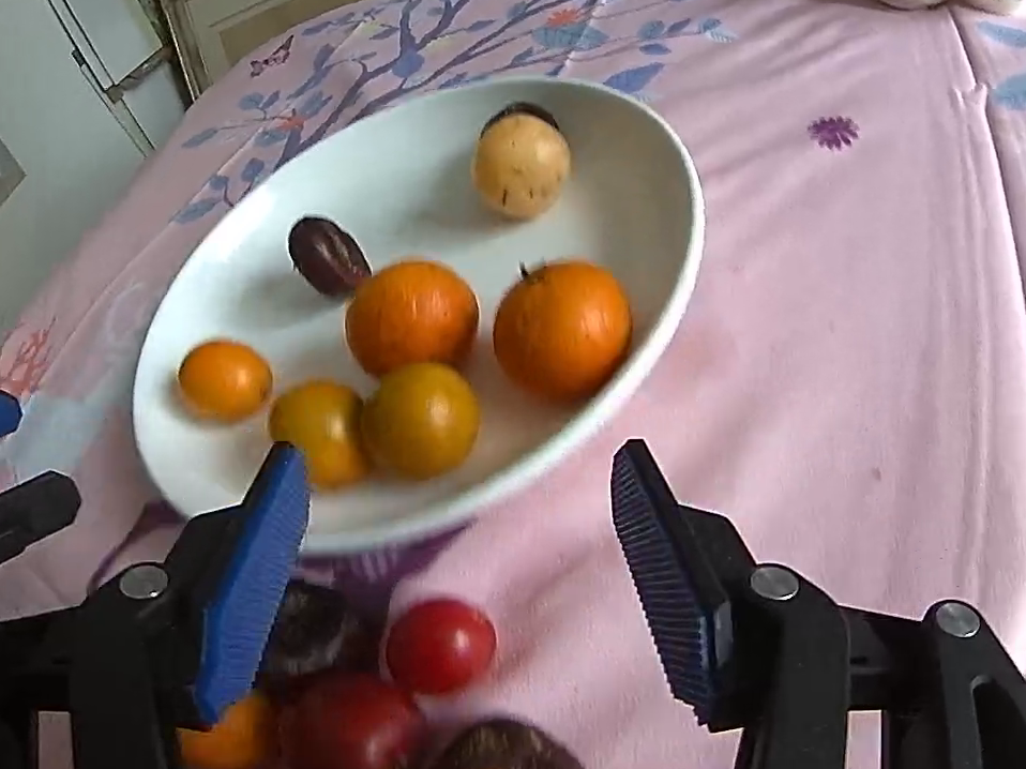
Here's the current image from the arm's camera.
(1) Give the 3D distance separating the orange located at (x=407, y=314) and the tomato located at (x=443, y=643).
A: 4.1 inches B: 1.1 inches C: 8.2 inches D: 2.1 inches
Solution: A
(2) Planning a pinch grasp: is the yellow round fruit located at (x=419, y=416) narrower than the 2 inches finger gap?
A: No B: Yes
Solution: B
(3) Which of the orange located at (x=407, y=314) and the tomato located at (x=443, y=643) is at the front, depth-wise?
A: the tomato B: the orange
Solution: A
(4) what is distance of the yellow round fruit located at (x=419, y=416) to the camera
A: 7.7 inches B: 19.3 inches C: 12.2 inches D: 30.6 inches
Solution: A
